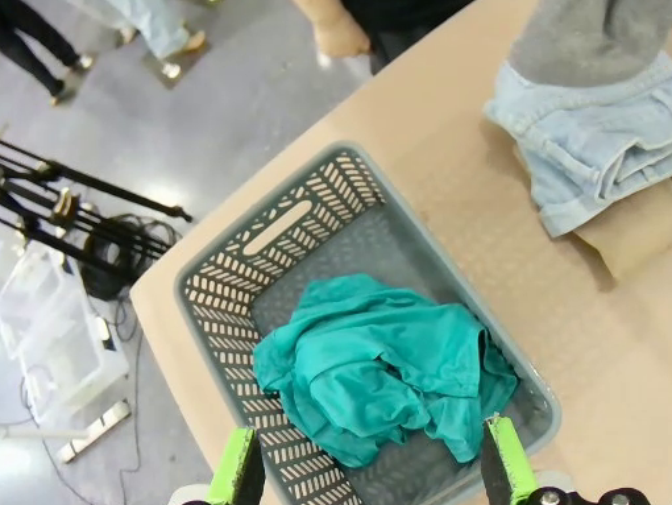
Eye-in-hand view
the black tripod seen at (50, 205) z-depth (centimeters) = 108.3
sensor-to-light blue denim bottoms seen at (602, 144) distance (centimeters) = 34.8
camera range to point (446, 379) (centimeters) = 40.3
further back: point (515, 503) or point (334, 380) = point (334, 380)
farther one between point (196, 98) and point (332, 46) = point (196, 98)
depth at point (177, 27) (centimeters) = 186.0
